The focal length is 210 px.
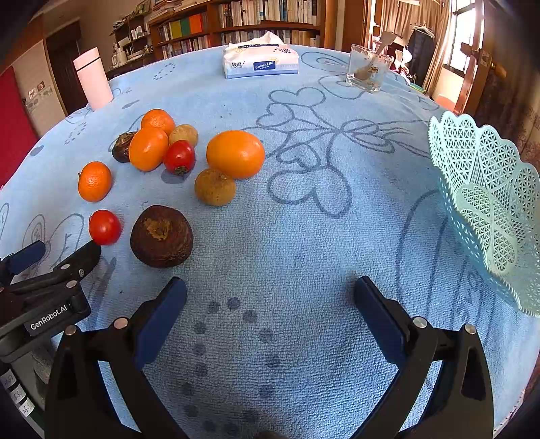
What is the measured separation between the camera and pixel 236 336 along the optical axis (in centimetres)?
9.2

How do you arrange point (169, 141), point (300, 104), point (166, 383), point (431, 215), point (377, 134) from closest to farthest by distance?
point (166, 383), point (431, 215), point (169, 141), point (377, 134), point (300, 104)

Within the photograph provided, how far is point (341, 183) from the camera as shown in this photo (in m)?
0.145

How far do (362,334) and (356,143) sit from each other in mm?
162

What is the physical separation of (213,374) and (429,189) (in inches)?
8.37

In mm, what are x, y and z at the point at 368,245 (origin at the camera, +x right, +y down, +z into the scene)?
(63, 15, 118)

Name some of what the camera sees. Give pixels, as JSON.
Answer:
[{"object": "pale green lattice basket", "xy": [489, 202]}, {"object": "glass", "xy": [367, 68]}]

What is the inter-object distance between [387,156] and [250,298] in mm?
171

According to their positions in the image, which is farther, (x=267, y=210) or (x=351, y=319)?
(x=267, y=210)

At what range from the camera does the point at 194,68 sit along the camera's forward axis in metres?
0.333

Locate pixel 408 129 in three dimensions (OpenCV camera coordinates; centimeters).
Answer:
(17.7, -11.6, 19.7)

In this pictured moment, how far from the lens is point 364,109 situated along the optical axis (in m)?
0.216

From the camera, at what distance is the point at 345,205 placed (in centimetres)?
13.5

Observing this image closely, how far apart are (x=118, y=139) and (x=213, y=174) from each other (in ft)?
0.449

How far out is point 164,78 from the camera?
12.86 inches

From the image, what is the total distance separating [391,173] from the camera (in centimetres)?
15.3

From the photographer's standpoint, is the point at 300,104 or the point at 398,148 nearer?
the point at 398,148

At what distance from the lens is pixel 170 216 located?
11.2 centimetres
